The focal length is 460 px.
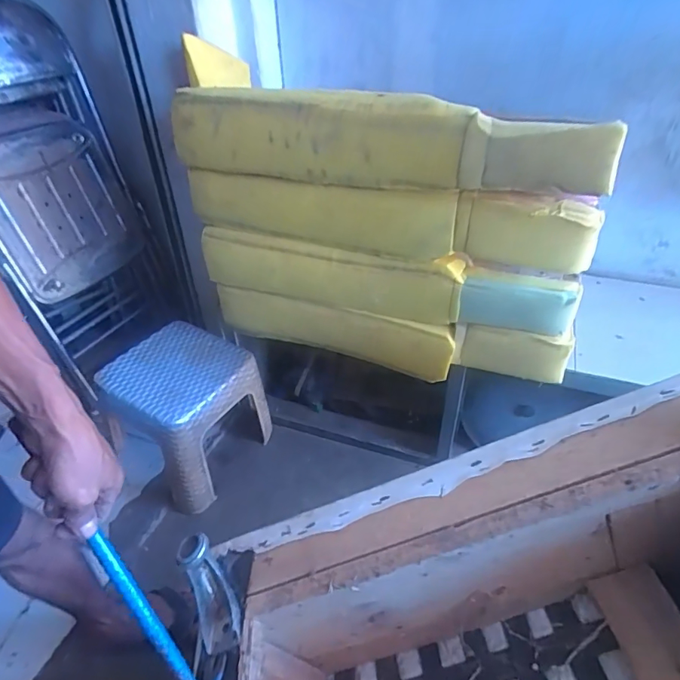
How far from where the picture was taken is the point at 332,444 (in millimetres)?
1240

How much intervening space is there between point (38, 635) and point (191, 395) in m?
0.52

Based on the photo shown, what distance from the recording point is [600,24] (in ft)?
2.85

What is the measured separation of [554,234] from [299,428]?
32.99 inches

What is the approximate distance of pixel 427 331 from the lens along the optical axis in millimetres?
867

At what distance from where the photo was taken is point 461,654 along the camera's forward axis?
619 millimetres

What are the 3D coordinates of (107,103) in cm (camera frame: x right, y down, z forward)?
(-54.2, -55.1, 106.8)

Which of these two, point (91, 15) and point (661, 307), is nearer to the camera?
point (91, 15)

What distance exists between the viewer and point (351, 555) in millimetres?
546

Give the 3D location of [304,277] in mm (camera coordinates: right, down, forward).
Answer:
(-68, -121, 894)

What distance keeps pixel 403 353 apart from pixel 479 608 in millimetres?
456

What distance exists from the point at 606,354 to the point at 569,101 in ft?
2.26

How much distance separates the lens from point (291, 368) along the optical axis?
127.3 cm

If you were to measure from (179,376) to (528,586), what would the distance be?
80.5 centimetres

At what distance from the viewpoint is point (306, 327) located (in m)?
0.98

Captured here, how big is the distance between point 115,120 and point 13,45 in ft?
0.74

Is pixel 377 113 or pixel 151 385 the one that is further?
pixel 151 385

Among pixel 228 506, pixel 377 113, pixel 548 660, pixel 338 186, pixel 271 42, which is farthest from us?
pixel 228 506

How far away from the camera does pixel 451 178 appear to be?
2.294 ft

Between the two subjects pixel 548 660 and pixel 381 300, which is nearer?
pixel 548 660

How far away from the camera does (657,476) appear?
0.46 m

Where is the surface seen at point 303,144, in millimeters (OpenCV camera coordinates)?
(-58, -309, 723)

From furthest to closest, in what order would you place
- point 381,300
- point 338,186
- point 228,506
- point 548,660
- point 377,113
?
point 228,506 → point 381,300 → point 338,186 → point 377,113 → point 548,660
